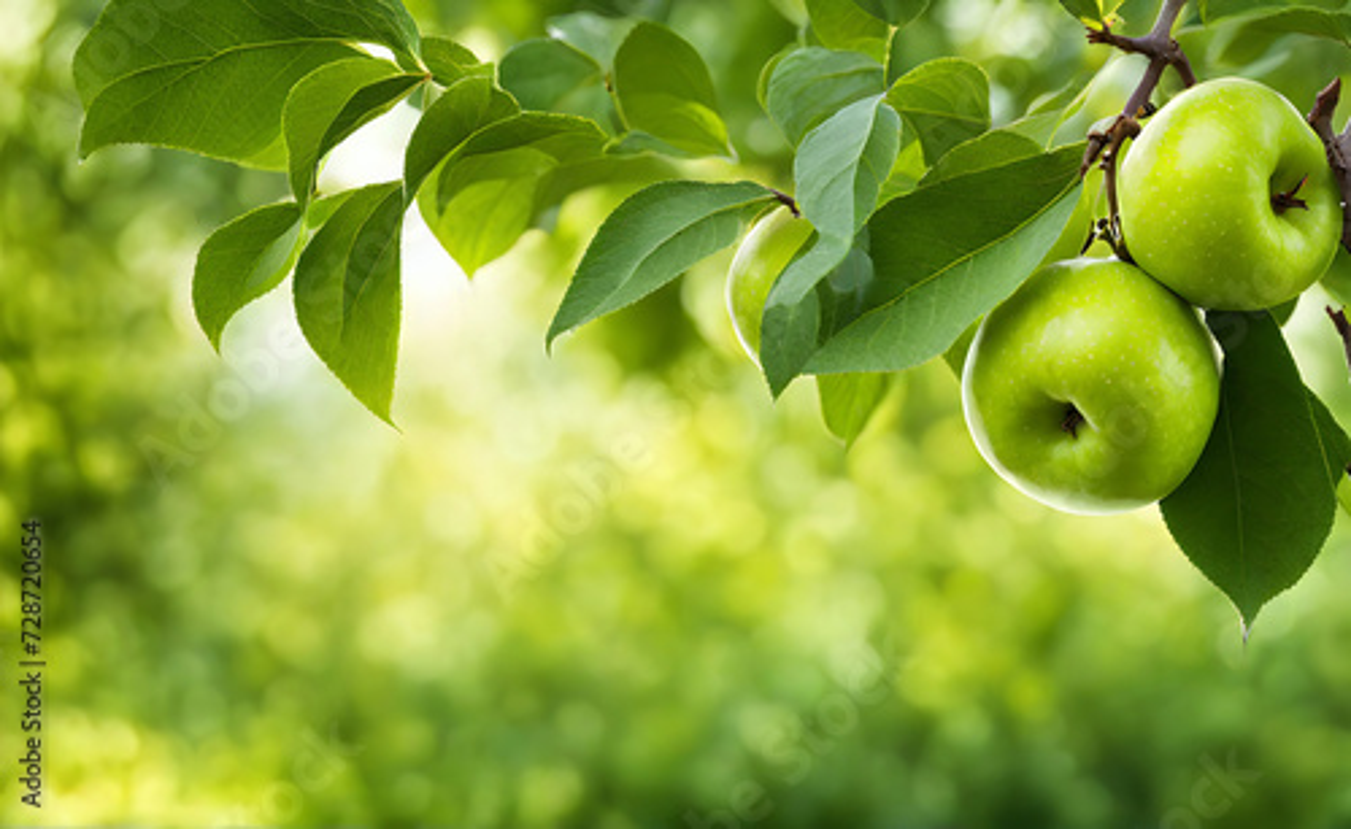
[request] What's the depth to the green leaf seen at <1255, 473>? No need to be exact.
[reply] About 0.56 m from the camera.
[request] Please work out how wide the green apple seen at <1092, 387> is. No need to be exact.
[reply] Approximately 0.07 m.
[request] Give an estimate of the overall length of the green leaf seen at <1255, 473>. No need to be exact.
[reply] 0.09 m or so.
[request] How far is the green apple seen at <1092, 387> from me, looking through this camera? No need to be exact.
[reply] The depth is 0.56 m.
